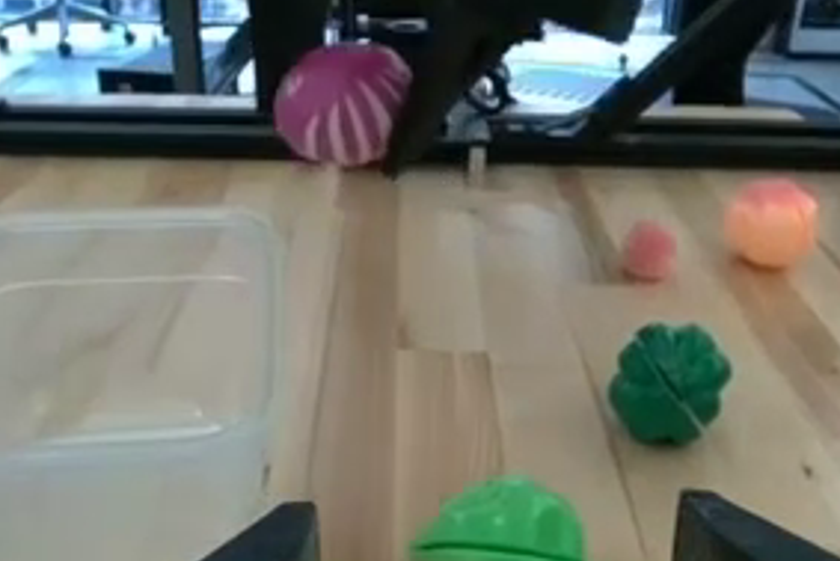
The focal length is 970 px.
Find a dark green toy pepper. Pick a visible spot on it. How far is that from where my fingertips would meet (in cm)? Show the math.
Where the fingertips would meet: at (490, 541), depth ≈ 11.0 cm
Dark green toy pepper: at (672, 363), depth ≈ 38.4 cm
Ahead = object depth − fingertip depth = 38.4 − 11.0 = 27.4 cm
Right of the fingertips ≈ 9.8 cm
Down from the fingertips ≈ -2.3 cm
Straight-line distance = √(ahead² + right² + down²) = √(27.4² + 9.8² + (-2.3)²) = 29.2 cm
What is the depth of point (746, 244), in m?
0.563
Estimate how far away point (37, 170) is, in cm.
69.5
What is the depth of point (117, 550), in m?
0.265
